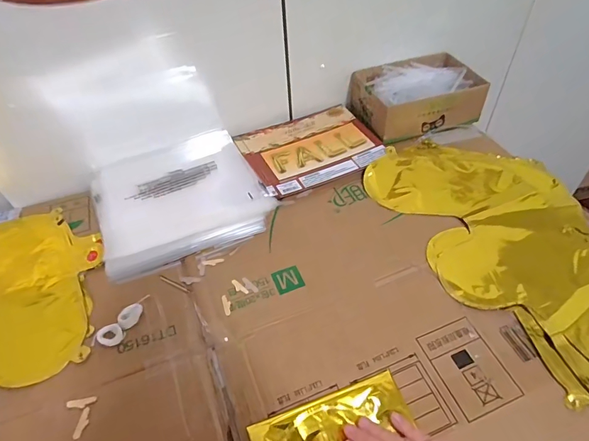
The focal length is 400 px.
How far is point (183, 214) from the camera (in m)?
0.564
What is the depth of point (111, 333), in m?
0.440
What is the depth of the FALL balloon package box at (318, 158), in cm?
65.0
